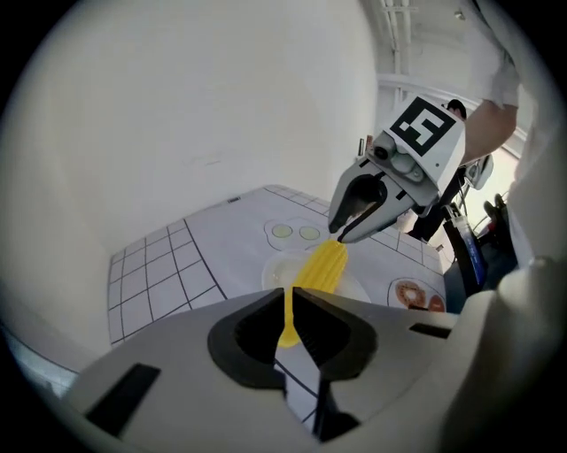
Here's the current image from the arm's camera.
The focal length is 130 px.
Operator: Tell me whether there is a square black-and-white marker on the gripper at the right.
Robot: Yes, there is.
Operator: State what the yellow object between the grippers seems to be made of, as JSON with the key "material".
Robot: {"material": "plastic"}
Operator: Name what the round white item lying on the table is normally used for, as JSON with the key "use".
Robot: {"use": "holding or serving food"}
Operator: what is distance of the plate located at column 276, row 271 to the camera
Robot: Maybe 8.0 inches.
